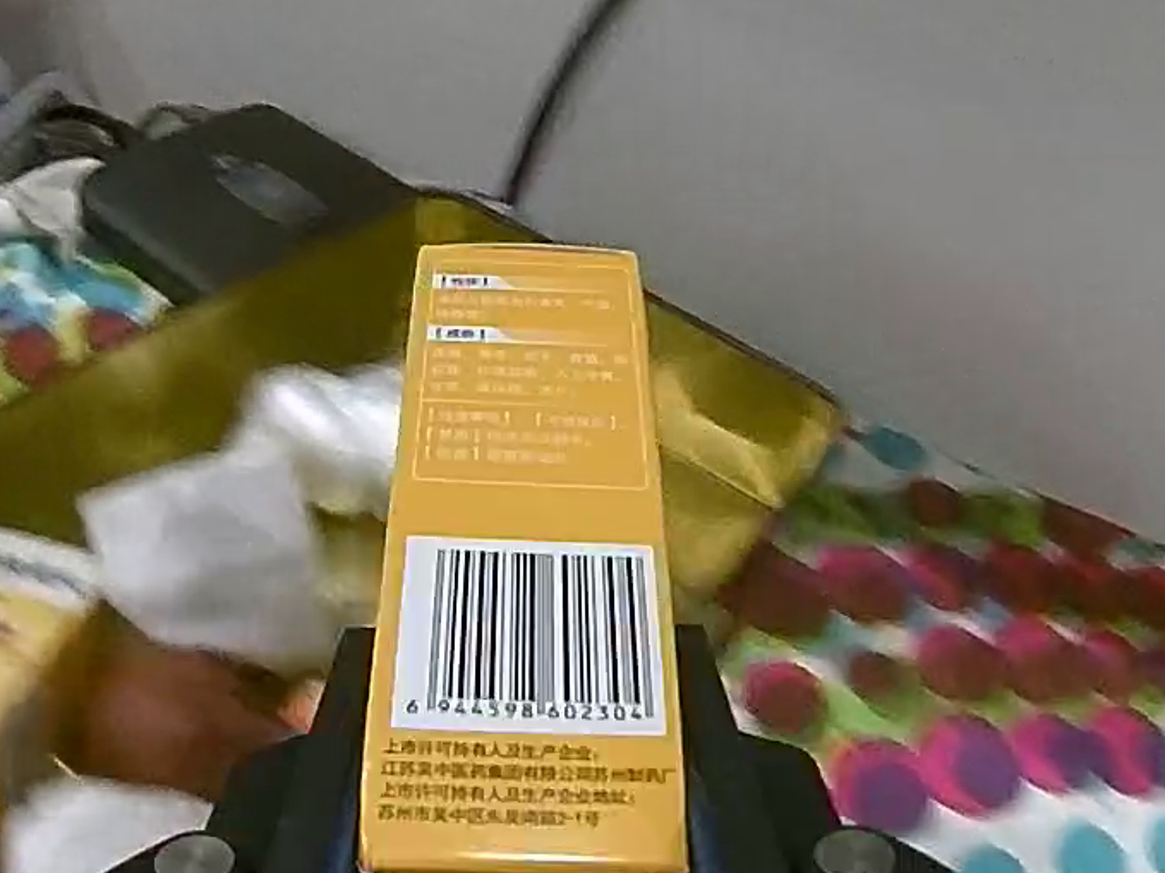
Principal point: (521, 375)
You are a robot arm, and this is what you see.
Assuming the axes x forward, y right, z down, what is the location of the barcode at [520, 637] in m relative to the camera?
Answer: 0.099, 0.000, 0.023
